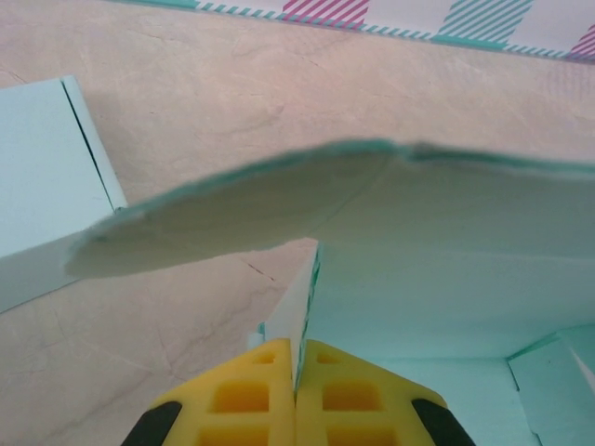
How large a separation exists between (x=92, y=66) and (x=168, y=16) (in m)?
0.09

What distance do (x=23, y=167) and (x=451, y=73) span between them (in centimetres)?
35.3

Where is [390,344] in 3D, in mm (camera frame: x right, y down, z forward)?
(48, 58, 176)

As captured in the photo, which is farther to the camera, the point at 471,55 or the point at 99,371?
the point at 471,55

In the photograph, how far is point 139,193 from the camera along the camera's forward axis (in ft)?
0.73

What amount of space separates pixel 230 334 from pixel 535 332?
0.491 ft

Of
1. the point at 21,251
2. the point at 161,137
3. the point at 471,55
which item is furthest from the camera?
the point at 471,55

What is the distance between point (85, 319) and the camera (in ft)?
0.59

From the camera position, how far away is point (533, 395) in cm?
18.5

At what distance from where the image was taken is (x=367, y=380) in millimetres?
71

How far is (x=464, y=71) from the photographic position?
0.36m

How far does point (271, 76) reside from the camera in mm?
301

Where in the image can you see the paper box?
[446,297]

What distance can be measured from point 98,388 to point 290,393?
0.14 m

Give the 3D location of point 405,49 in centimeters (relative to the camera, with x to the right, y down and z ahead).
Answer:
(11.2, -17.3, 35.9)

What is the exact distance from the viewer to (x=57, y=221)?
0.16 meters

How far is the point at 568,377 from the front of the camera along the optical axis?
0.17 m

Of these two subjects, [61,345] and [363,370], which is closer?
[363,370]
